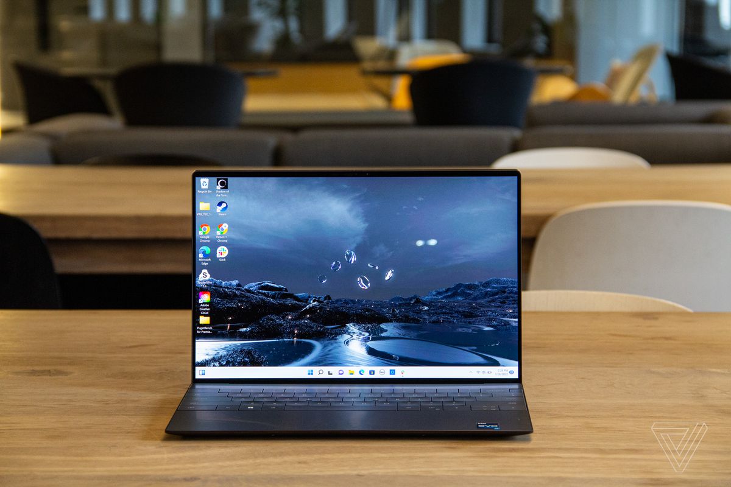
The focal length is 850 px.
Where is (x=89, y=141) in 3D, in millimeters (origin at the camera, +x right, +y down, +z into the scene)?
(-992, -367, 3047)

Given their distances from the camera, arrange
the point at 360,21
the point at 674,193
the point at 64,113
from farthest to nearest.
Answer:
the point at 360,21, the point at 64,113, the point at 674,193

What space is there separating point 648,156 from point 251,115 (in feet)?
18.1

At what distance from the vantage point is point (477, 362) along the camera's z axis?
2.63ft

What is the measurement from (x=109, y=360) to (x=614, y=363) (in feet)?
1.77

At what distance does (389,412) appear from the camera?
75 centimetres

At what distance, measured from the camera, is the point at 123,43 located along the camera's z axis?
26.3 feet

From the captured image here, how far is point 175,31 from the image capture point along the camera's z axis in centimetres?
809

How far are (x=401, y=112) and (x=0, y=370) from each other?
710cm

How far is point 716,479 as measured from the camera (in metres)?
0.65

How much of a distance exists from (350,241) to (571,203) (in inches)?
43.0

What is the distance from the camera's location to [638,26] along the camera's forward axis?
320 inches

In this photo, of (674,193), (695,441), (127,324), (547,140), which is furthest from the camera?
(547,140)

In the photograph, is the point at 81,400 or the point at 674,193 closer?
the point at 81,400

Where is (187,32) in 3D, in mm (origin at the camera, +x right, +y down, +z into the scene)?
(-1707, -2023, 8109)

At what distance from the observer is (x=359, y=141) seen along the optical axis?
301cm

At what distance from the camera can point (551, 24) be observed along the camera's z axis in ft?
26.6

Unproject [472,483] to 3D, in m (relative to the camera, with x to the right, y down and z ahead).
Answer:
(0.08, 0.18, 0.64)

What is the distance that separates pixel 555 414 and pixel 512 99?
3993mm

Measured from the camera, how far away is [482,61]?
468 centimetres

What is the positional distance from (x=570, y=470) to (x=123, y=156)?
229 cm

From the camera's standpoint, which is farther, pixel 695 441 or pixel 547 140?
pixel 547 140

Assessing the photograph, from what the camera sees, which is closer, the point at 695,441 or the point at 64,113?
the point at 695,441
